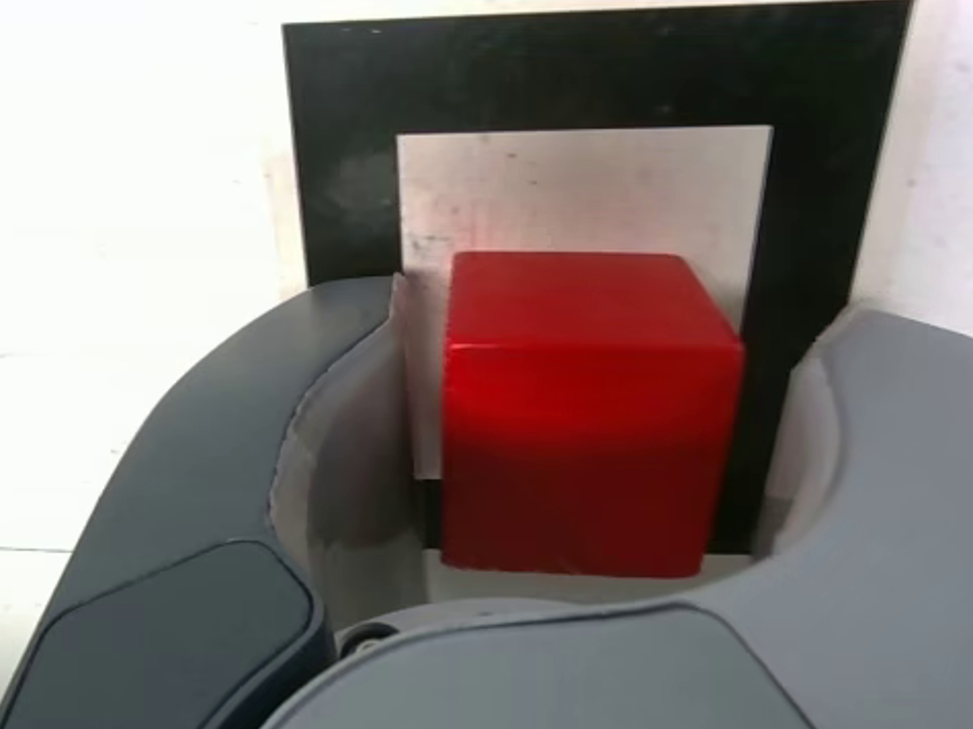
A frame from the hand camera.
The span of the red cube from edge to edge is 1.6 inches.
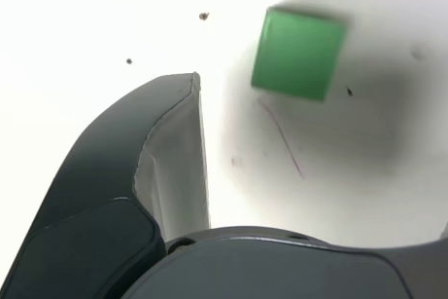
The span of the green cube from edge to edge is 1.5 inches.
